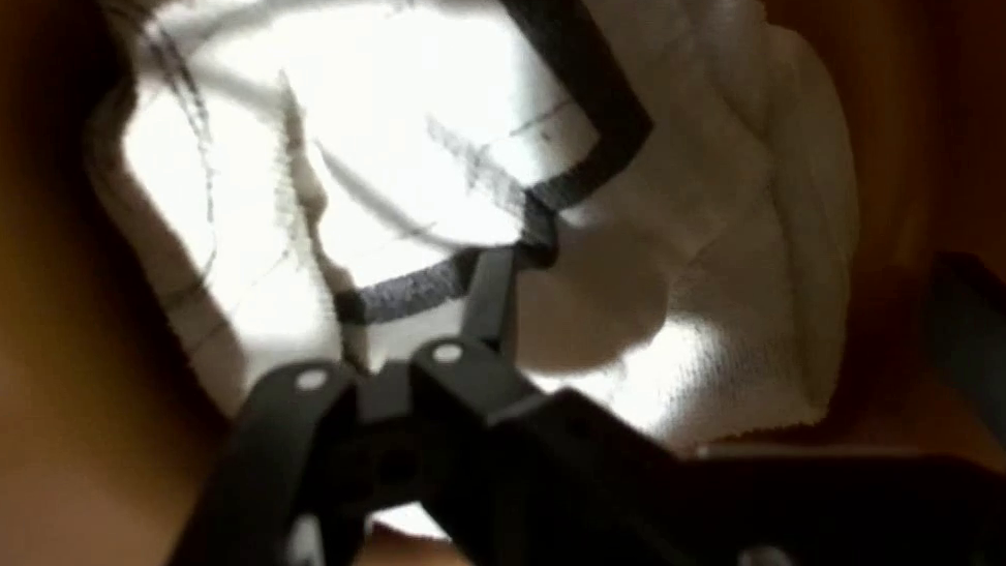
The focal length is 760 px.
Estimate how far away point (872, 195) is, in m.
0.24
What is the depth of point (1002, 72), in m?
0.19
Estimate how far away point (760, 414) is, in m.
0.19
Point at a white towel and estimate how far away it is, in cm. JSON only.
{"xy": [458, 60], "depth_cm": 14.9}
